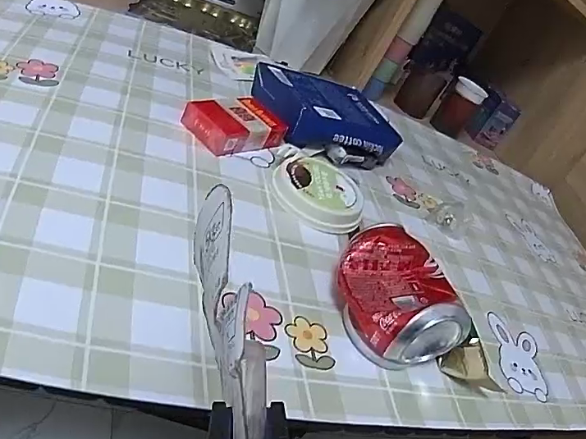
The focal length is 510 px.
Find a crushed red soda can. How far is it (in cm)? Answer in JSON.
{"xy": [396, 294], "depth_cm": 34.4}
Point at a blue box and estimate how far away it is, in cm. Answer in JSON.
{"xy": [321, 118], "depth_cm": 48.7}
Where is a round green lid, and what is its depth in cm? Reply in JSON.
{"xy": [318, 187], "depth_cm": 42.8}
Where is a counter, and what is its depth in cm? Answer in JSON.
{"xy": [52, 198], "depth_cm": 31.6}
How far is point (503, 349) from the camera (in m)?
0.423
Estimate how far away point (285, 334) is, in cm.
32.2
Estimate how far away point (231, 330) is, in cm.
13.5
